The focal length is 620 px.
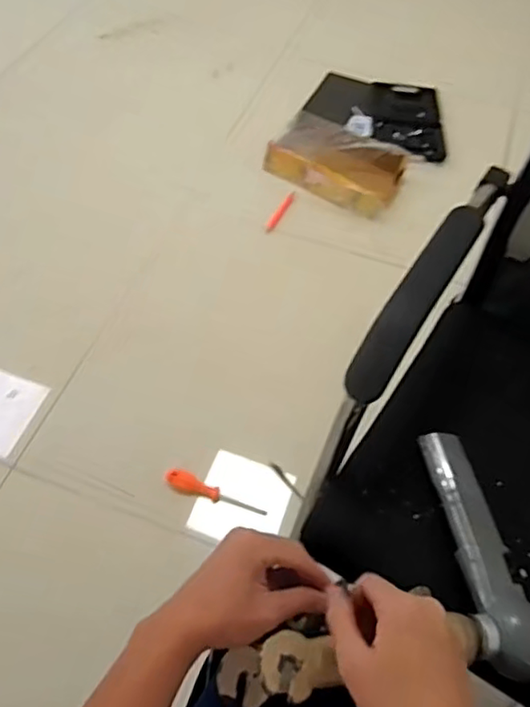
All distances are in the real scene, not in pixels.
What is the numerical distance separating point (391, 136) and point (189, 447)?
111.5 centimetres

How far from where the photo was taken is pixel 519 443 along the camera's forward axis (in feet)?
2.62

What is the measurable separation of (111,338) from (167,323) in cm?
13.2

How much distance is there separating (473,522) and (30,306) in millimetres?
1123

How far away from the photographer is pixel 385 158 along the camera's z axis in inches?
65.29

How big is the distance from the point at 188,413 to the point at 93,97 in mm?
1017

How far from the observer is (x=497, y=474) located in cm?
77.7

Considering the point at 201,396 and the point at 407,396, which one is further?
the point at 201,396

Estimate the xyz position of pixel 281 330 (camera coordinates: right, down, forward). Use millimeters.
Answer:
(35, -56, 1344)

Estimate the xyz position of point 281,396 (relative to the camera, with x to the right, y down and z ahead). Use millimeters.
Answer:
(37, 84, 1335)

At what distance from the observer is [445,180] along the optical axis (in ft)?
5.61

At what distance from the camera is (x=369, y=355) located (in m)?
0.66

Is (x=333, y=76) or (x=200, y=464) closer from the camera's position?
(x=200, y=464)

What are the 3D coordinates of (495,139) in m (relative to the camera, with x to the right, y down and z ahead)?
(0.667, -0.624, 1.758)

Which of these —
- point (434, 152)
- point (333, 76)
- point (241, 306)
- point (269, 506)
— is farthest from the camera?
point (333, 76)

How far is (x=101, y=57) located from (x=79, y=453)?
50.64 inches

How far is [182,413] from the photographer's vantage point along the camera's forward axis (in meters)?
1.29

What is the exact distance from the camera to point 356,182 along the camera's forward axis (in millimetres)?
1618

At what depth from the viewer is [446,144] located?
70.70 inches

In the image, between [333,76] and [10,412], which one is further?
[333,76]

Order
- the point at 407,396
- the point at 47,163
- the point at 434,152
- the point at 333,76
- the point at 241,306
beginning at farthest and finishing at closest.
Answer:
the point at 333,76
the point at 434,152
the point at 47,163
the point at 241,306
the point at 407,396

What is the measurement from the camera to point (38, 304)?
145.4 cm

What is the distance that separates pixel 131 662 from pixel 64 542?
2.569 feet
